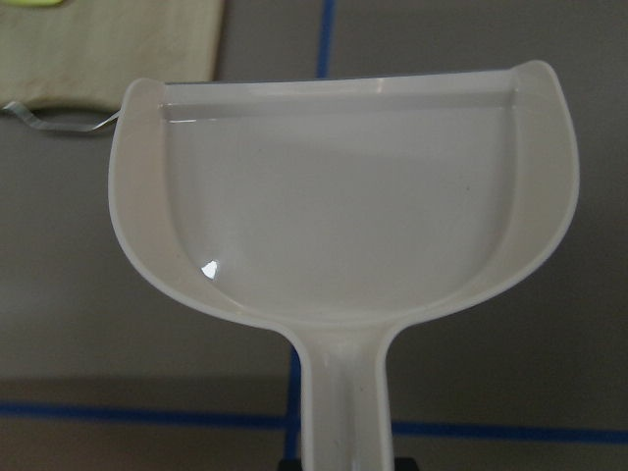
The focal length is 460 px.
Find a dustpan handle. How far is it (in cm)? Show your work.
Location: (345, 414)
Edges: (303, 402), (387, 399)
Size in pixels = √((387 - 303)² + (402 - 399)²) = 84 px
Actual size ≈ 2.9 cm
Depth = focal length × actual size / size in pixels = 460 × 2.9 / 84 = 15.9 cm
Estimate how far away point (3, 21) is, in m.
0.42
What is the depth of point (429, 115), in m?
0.25
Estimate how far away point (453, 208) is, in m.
0.23
